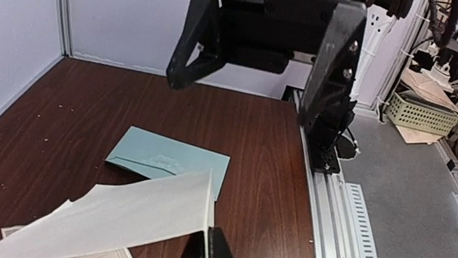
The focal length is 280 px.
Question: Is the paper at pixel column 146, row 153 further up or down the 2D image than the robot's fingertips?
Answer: up

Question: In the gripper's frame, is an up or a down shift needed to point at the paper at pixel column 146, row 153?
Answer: down

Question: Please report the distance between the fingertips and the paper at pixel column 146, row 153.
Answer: approx 448 millimeters

